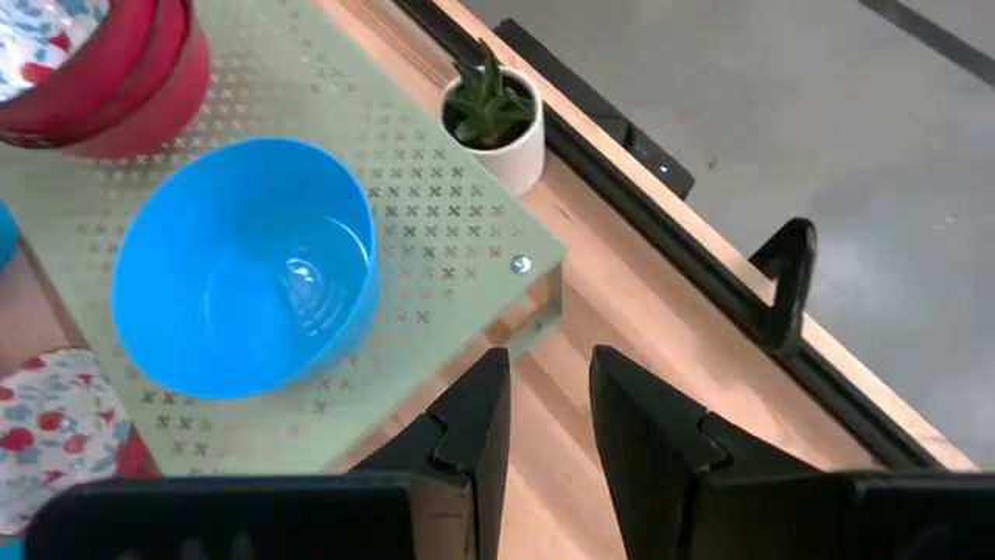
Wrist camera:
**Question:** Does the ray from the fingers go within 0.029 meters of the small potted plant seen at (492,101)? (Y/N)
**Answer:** N

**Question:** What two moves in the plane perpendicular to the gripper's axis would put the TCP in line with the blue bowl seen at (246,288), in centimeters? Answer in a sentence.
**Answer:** In the gripper's own frame, pointing the fingers straight at the blue bowl seen at (246,288) calls for a shift of 14.5 centimeters left and 3.8 centimeters down.

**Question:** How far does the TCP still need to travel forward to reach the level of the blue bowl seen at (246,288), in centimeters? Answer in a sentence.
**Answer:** Projected onto the approach axis, the distance from the fingertips to the blue bowl seen at (246,288) comes to 14.6 centimeters.

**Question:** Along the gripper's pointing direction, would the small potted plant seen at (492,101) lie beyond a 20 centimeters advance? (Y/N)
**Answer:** Y

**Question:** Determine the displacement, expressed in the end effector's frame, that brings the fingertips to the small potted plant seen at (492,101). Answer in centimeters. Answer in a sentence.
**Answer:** The hand-frame displacement from the fingertips to the small potted plant seen at (492,101) is 2.2 centimeters left, 5.0 centimeters up and 27.4 centimeters forward.

